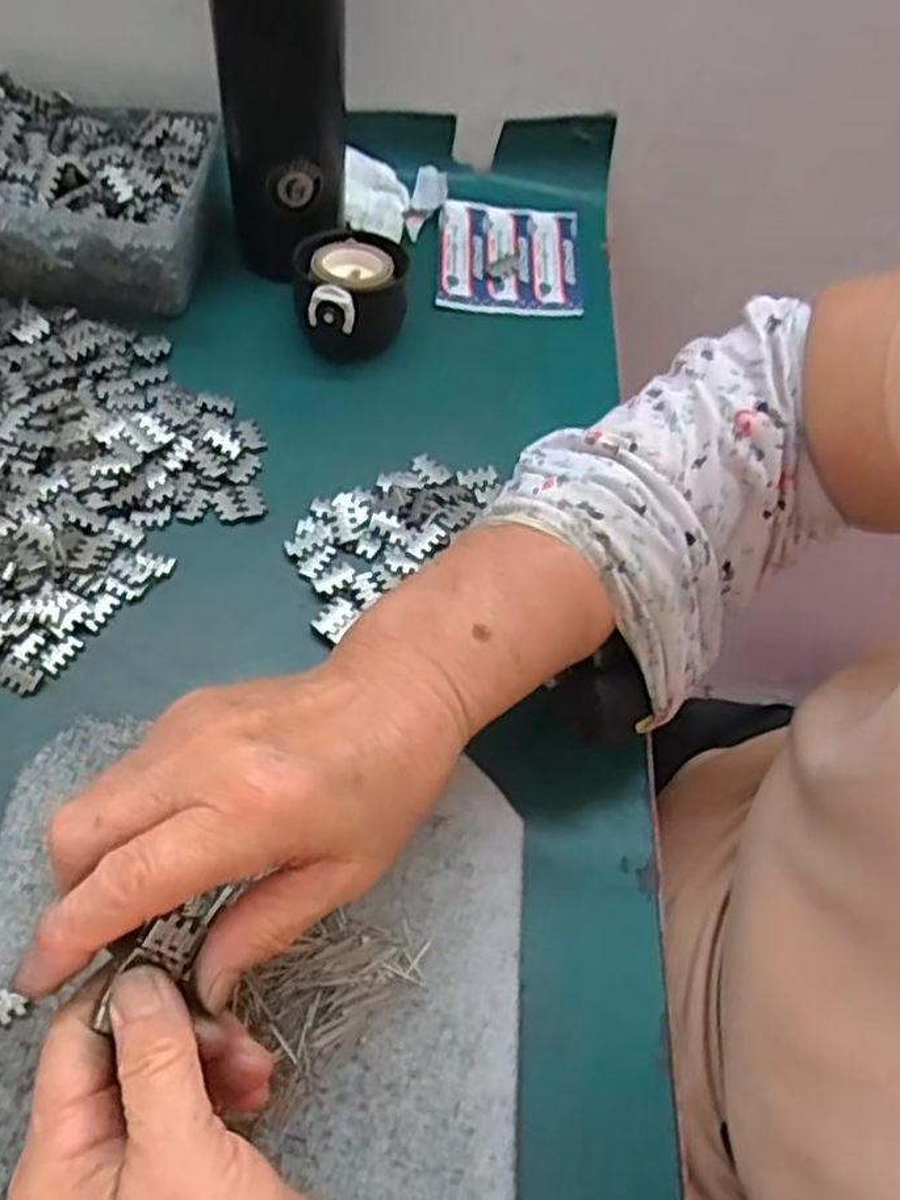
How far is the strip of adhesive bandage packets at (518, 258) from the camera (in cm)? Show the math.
Edges: (439, 260), (578, 260)
Physical size: about 8.4 cm
Size in pixels = 578 - 439 = 139 px
Focal length: about 870 px
Depth = focal length * physical size / size in pixels = 870 * 8.4 / 139 = 52.6 cm
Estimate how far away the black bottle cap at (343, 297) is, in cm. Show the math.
Edges: (347, 230), (347, 363)
Physical size: about 7.3 cm
Size in pixels = 363 - 230 = 133 px
Depth = focal length * physical size / size in pixels = 870 * 7.3 / 133 = 47.8 cm
